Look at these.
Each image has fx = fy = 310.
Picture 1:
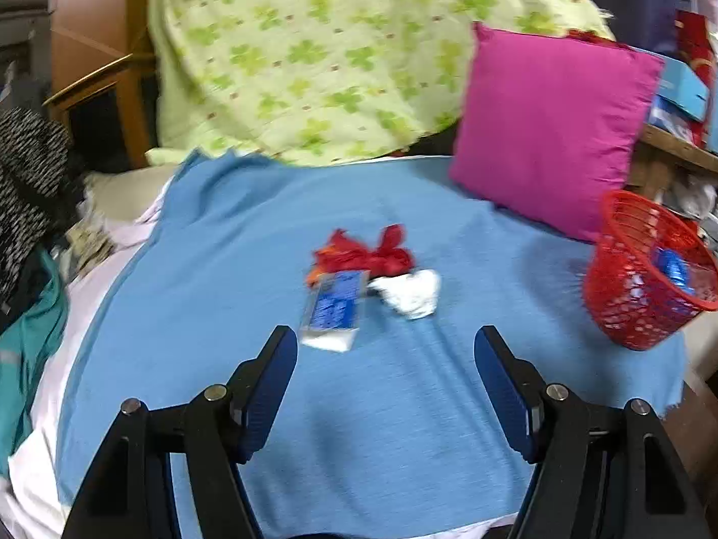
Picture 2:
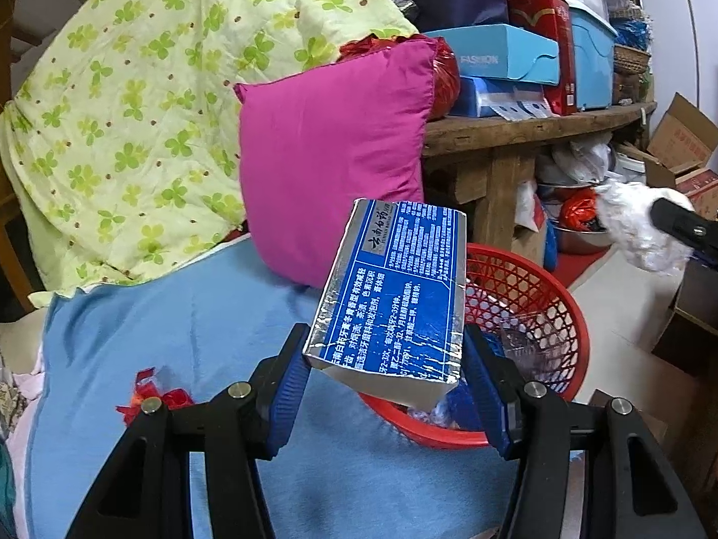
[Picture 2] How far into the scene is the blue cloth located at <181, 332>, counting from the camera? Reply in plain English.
47.5 centimetres.

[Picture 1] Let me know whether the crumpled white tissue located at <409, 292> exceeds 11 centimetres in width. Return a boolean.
False

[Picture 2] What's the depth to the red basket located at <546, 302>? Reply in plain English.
Somewhere near 31.2 centimetres.

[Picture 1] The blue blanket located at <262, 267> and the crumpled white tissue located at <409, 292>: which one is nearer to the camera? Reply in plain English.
The crumpled white tissue, it seems.

